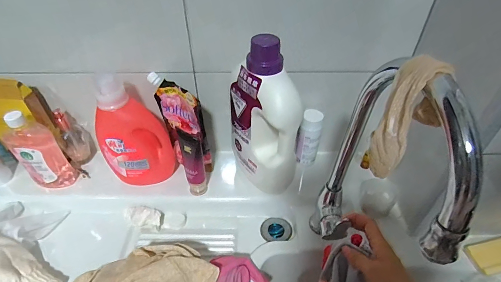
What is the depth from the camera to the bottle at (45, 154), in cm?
61.5
